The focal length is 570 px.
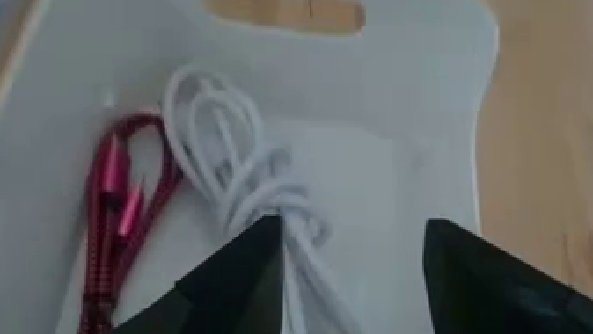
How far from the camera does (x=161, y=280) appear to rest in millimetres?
203

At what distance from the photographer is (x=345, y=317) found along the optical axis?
0.645ft

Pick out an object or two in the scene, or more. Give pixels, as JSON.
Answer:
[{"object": "white cable", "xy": [270, 206]}, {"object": "red cable", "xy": [118, 203]}]

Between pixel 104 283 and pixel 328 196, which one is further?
pixel 328 196

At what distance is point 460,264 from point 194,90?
15.9 cm

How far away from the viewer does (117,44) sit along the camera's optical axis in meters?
0.196

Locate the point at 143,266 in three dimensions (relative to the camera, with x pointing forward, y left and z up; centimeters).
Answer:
(20.4, 5.4, -3.5)

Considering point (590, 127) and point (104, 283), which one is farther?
point (590, 127)

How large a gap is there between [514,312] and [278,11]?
23.5 centimetres

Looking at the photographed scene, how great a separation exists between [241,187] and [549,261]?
0.421 feet

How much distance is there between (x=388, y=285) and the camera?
0.696ft

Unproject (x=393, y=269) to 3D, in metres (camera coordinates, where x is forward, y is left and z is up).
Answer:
(0.216, -0.037, -0.039)

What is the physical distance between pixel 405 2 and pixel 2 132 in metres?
0.126

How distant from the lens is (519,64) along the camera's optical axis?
285 mm

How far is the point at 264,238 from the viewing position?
9.4cm

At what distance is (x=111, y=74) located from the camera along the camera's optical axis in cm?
20.1

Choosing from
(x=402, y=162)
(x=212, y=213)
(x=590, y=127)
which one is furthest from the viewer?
(x=590, y=127)

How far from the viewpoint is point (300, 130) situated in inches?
9.48
